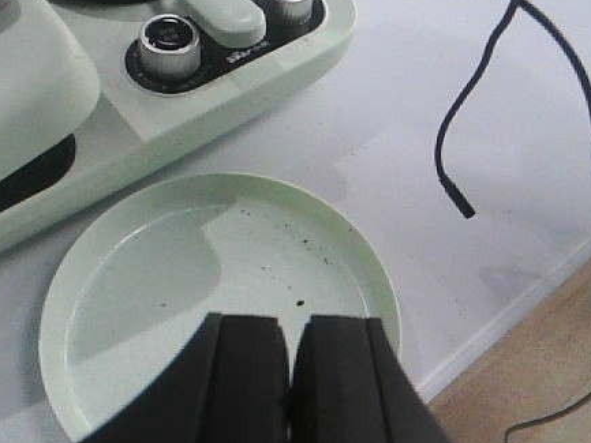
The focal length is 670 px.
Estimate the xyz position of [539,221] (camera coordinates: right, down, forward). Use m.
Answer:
(0.157, 0.000, 0.433)

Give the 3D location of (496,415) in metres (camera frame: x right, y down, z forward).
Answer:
(0.344, 0.332, 1.160)

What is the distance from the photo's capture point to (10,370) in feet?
1.135

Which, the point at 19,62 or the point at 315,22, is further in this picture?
the point at 315,22

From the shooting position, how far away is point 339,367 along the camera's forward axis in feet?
0.318

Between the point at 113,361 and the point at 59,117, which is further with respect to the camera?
the point at 113,361

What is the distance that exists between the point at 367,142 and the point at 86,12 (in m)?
0.196

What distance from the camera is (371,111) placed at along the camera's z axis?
468 mm

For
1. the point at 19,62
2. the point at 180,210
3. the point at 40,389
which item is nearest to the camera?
the point at 19,62

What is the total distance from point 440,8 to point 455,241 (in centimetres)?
21.3

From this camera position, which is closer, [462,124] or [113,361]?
[113,361]

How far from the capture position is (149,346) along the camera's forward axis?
1.167 feet

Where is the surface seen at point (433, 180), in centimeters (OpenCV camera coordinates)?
(9.1, -2.7, 44.1)

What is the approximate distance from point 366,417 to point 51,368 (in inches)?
11.04

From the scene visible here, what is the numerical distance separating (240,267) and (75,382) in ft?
0.350

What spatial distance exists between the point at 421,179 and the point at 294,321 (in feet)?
0.447

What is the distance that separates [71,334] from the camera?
352mm

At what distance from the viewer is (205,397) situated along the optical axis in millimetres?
88

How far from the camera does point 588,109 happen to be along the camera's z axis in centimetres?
49.0

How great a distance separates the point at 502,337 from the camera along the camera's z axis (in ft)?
1.286

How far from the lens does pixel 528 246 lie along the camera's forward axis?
42.2 cm

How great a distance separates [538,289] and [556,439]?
34.31 inches

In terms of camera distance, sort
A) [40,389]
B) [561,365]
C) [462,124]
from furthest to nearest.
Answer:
[561,365]
[462,124]
[40,389]
